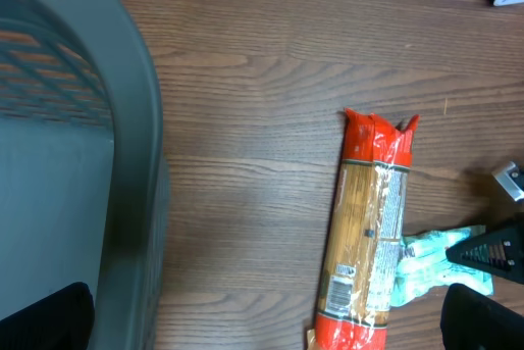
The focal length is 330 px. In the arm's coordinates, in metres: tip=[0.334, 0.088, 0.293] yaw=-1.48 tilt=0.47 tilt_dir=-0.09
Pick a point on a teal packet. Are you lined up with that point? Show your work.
Teal packet: pixel (425, 268)
Spot straight below the gripper: (237, 213)
Gap right in the image: about 0.221 m
Gap up in the image: about -0.062 m
Image right, in the arm's axes = (cos(yaw), sin(yaw)) = (cos(-1.48), sin(-1.48)) = (0.091, -0.996)
Image up, in the arm's axes = (-sin(yaw), cos(yaw)) = (0.996, 0.091)
Move = gap right * image right + gap up * image up = 0.221 * (0.091, -0.996) + (-0.062) * (0.996, 0.091) = (-0.042, -0.226) m
New position = tip + move = (0.334, 0.088) + (-0.042, -0.226) = (0.292, -0.138) m
Length of the move = sqrt((-0.042)^2 + (-0.226)^2) = 0.230 m
Lined up (within 0.02 m)? 0.230 >= 0.02, so no
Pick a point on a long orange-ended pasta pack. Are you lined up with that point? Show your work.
Long orange-ended pasta pack: pixel (346, 337)
Spot straight below the gripper: (237, 213)
Gap right in the image: about 0.125 m
Gap up in the image: about -0.139 m
Image right, in the arm's axes = (cos(yaw), sin(yaw)) = (cos(-1.48), sin(-1.48)) = (0.091, -0.996)
Image up, in the arm's axes = (-sin(yaw), cos(yaw)) = (0.996, 0.091)
Move = gap right * image right + gap up * image up = 0.125 * (0.091, -0.996) + (-0.139) * (0.996, 0.091) = (-0.127, -0.137) m
New position = tip + move = (0.334, 0.088) + (-0.127, -0.137) = (0.207, -0.049) m
Length of the move = sqrt((-0.127)^2 + (-0.137)^2) = 0.187 m
Lined up (within 0.02 m)? 0.187 >= 0.02, so no
